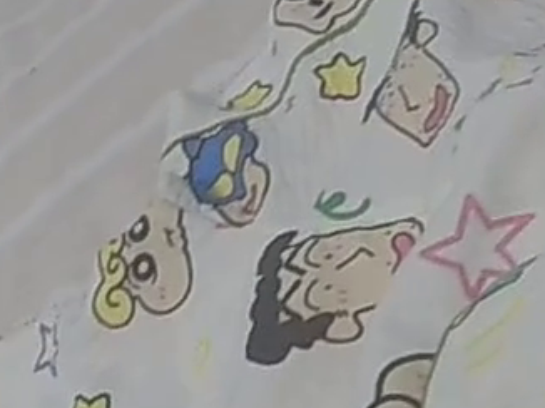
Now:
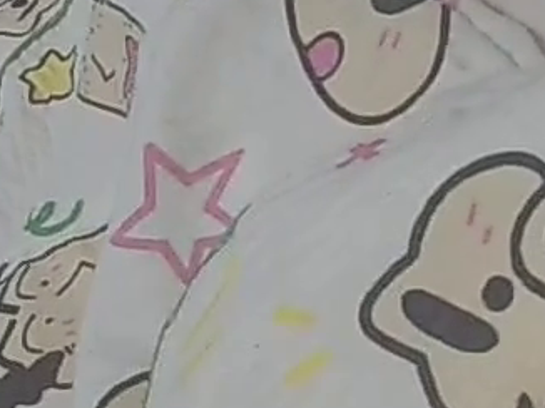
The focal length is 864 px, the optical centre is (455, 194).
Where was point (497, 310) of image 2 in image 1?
out of view
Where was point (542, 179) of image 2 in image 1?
out of view
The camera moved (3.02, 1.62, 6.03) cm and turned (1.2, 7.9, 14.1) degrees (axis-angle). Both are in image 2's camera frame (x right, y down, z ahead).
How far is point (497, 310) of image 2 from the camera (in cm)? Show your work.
Match in image 1: out of view, so can't triangulate
Depth ≈ 11.2 cm
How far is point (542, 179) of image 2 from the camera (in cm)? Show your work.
Match in image 1: out of view, so can't triangulate
Depth ≈ 11.0 cm
